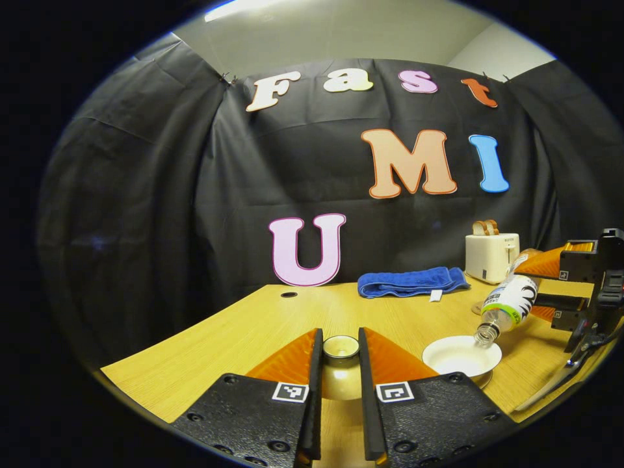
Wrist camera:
> I'm trying to tell which is farther from the camera, the folded blue towel at (410, 281) or the table at (238, 338). Tell me briefly.
The folded blue towel, I'd say.
> Find the distance between the surface at (411, 146) and the camera. Answer in a sentence.
That's 67.1 centimeters.
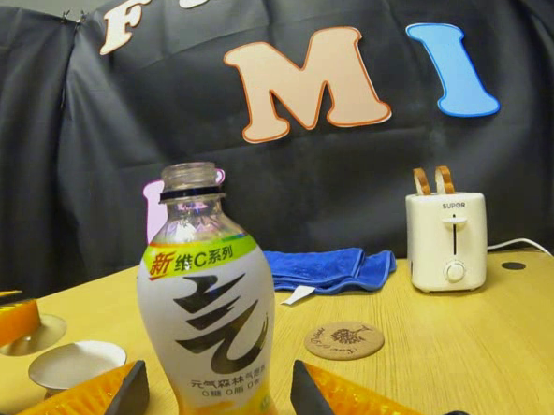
> I'm trying to tell which is farther from the camera, the surface at (45, 184) or the surface at (390, 204). Tell me briefly.
The surface at (45, 184), I'd say.
> Find the distance between the surface at (50, 276) and the camera. Answer in a sentence.
That's 76.2 centimeters.
